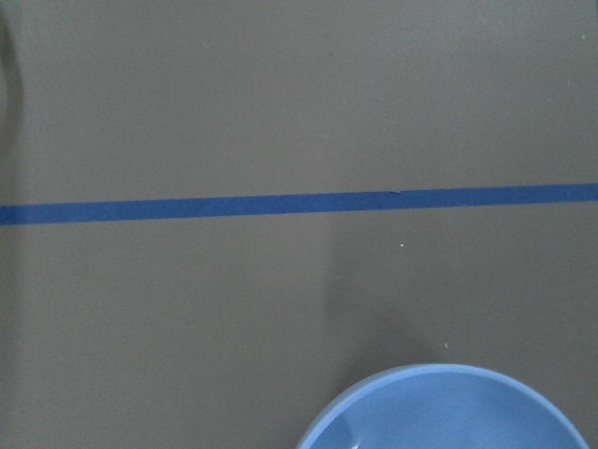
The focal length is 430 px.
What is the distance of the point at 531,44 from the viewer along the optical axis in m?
0.245

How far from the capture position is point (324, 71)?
0.235m

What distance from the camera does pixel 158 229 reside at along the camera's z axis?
0.222 m

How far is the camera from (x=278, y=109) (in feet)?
0.760

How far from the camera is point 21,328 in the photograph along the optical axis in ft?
0.700

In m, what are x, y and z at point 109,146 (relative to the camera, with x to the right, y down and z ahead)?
(-0.098, -0.041, 0.224)

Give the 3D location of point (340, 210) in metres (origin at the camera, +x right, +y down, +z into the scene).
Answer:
(0.022, -0.008, 0.230)

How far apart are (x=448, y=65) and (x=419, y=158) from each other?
0.056 m

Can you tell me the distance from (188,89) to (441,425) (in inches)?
8.34

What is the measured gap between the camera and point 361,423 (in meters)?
0.209

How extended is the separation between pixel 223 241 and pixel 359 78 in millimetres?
115

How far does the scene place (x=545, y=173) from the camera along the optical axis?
23.9 cm

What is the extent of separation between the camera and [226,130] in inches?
9.01

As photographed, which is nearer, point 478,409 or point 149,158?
point 478,409

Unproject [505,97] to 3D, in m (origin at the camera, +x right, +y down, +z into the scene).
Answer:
(0.115, -0.072, 0.241)

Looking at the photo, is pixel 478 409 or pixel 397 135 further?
pixel 397 135

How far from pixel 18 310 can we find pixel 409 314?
198 millimetres

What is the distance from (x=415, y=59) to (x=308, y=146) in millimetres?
77

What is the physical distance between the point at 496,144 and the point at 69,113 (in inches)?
8.98

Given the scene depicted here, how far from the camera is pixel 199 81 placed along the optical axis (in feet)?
0.754

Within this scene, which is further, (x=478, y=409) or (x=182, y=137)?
(x=182, y=137)
